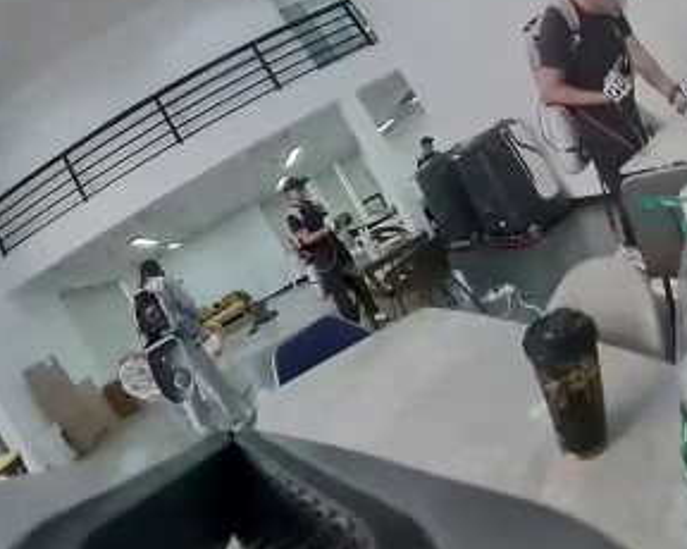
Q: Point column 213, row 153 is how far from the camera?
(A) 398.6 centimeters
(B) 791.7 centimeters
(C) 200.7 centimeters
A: A
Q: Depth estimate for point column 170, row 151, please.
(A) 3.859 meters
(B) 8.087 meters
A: A
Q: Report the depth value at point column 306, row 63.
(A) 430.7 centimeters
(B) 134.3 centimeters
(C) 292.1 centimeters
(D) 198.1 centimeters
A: A
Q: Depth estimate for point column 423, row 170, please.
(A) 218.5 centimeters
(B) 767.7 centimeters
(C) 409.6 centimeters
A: C
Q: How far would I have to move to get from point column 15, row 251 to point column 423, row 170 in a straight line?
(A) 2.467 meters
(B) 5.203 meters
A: B
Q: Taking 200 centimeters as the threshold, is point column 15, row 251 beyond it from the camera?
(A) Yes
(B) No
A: A
